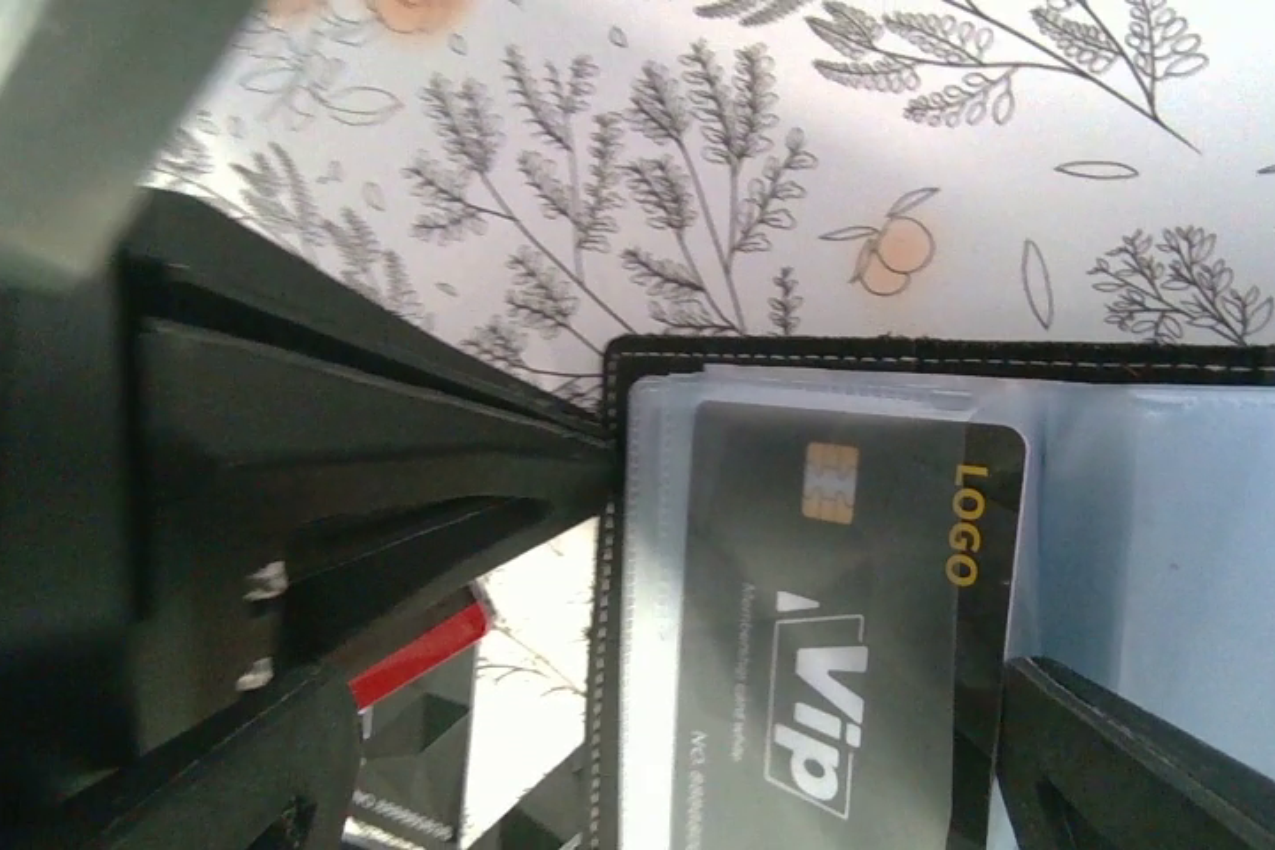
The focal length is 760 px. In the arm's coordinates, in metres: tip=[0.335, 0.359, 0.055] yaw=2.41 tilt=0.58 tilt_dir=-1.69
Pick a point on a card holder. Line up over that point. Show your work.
Card holder: at (1178, 629)
Spot straight below the gripper: (743, 649)
Offset right in the picture ≈ 0.061 m
Offset up in the picture ≈ 0.005 m
Picture right, in the arm's axes = (cos(yaw), sin(yaw)) = (cos(2.41), sin(2.41)) = (-0.744, 0.668)
Picture up, in the arm's axes = (-sin(yaw), cos(yaw)) = (-0.668, -0.744)
Move = offset right × picture right + offset up × picture up = 0.061 × (-0.744, 0.668) + 0.005 × (-0.668, -0.744) = (-0.049, 0.037) m
Target = tip + move = (0.335, 0.359) + (-0.049, 0.037) = (0.286, 0.396) m
Length of the move = √((-0.049)² + 0.037²) = 0.061 m
Already lined up (within 0.02 m)? 0.061 ≥ 0.02, so no
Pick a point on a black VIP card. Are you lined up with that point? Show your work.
Black VIP card: at (854, 505)
Spot straight below the gripper: (743, 649)
Offset right in the picture ≈ 0.018 m
Offset up in the picture ≈ 0.023 m
Picture right, in the arm's axes = (cos(yaw), sin(yaw)) = (cos(2.41), sin(2.41)) = (-0.744, 0.668)
Picture up, in the arm's axes = (-sin(yaw), cos(yaw)) = (-0.668, -0.744)
Move = offset right × picture right + offset up × picture up = 0.018 × (-0.744, 0.668) + 0.023 × (-0.668, -0.744) = (-0.029, -0.005) m
Target = tip + move = (0.335, 0.359) + (-0.029, -0.005) = (0.306, 0.354) m
Length of the move = √((-0.029)² + (-0.005)²) = 0.029 m
Lined up (within 0.02 m)? 0.029 ≥ 0.02, so no
